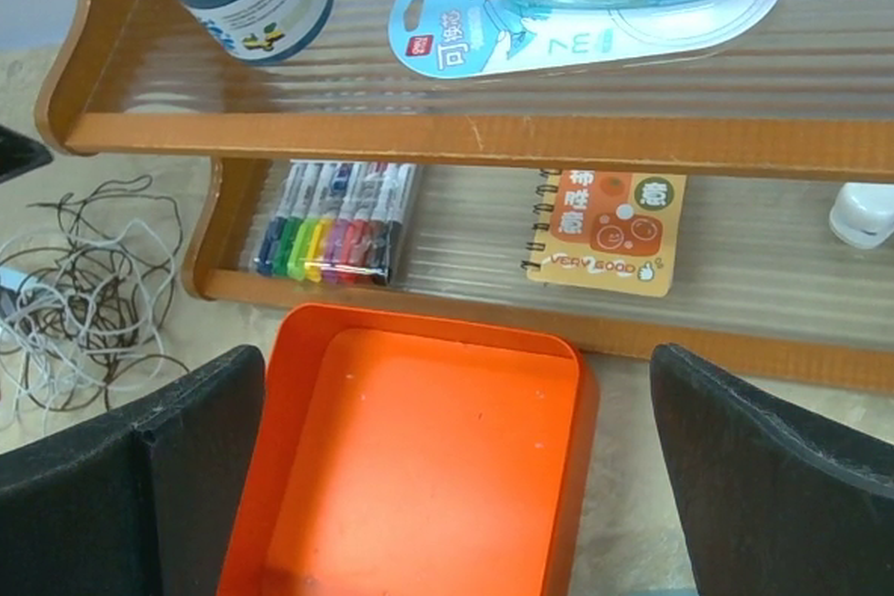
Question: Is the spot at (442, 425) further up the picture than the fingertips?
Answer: no

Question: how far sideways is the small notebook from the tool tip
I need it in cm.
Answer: right by 8.2

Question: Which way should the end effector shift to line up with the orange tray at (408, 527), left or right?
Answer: left

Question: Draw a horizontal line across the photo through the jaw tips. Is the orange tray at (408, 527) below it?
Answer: yes

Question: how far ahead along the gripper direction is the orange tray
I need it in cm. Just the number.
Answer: 4.9

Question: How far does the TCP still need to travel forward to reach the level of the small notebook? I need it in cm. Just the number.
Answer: 17.0

